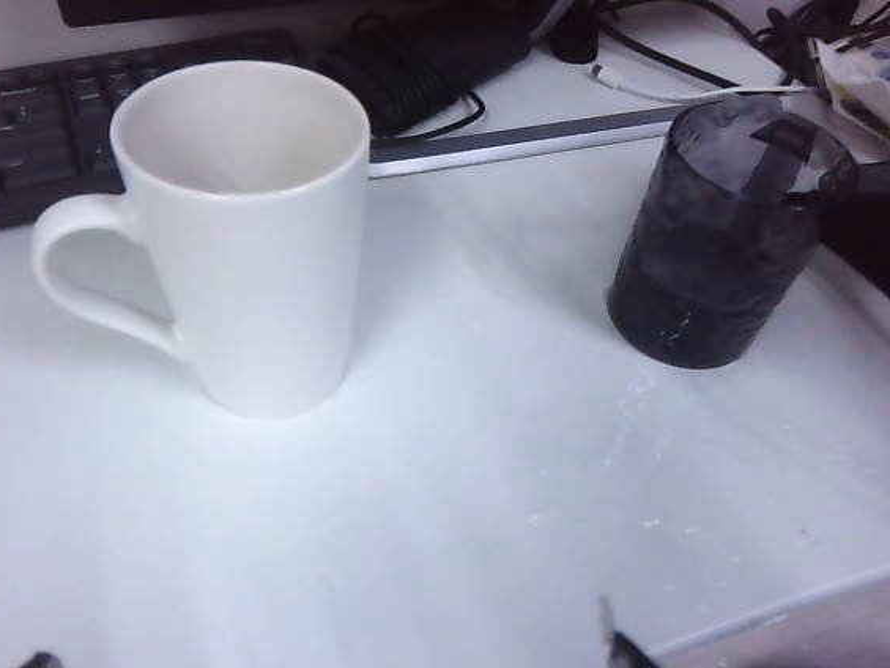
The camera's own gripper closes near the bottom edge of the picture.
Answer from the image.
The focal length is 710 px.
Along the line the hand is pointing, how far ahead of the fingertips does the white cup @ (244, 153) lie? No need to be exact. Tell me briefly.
Roughly 231 mm.
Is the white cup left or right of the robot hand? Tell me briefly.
Left!
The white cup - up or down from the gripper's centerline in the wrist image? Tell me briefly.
Up, as the camera sees it.
